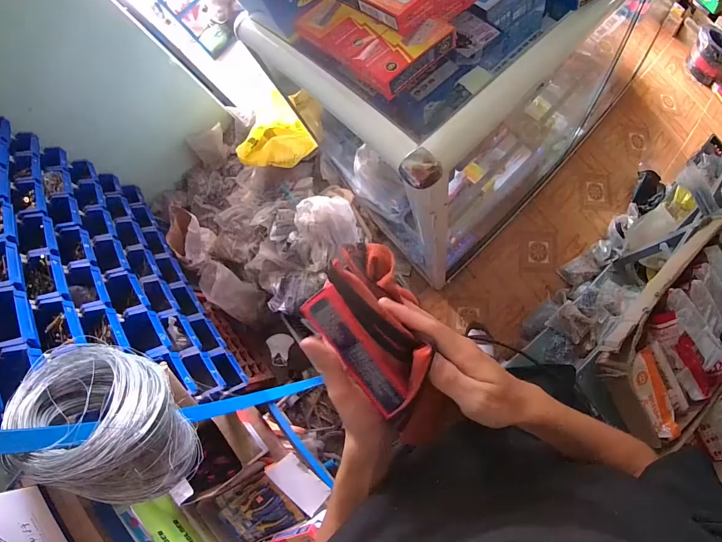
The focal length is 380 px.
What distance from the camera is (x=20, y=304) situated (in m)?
0.550

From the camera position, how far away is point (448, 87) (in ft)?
1.598

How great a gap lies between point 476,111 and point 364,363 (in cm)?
27.0

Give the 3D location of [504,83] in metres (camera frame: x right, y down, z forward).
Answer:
(0.156, -0.197, 0.345)

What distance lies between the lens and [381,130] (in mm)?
365

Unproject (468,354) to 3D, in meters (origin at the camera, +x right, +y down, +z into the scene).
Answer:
(0.085, 0.067, 0.284)

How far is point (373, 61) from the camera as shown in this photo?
0.341 meters

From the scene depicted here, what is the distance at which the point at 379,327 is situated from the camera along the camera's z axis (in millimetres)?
279

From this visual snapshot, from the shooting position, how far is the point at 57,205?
906 millimetres

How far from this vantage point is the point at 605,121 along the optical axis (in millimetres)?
1379

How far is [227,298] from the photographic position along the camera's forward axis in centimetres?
140.7

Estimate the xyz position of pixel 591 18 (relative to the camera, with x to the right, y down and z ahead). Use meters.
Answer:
(0.311, -0.324, 0.340)

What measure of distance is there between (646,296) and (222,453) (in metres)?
0.961

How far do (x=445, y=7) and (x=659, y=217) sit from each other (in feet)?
3.583

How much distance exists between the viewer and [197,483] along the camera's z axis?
76.0cm

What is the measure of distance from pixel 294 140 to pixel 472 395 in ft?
4.431

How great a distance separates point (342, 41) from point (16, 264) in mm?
852
